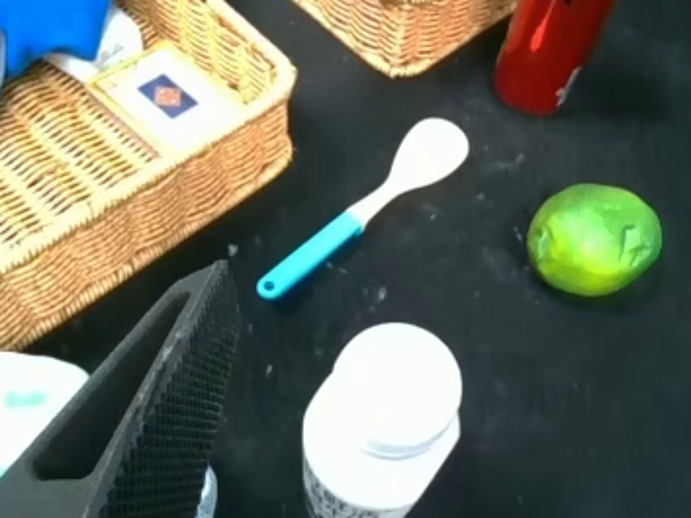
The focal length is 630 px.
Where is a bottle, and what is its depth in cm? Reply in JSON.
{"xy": [378, 431], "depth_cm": 18.9}
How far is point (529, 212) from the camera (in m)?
0.421
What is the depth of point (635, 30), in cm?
53.2
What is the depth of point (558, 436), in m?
0.348
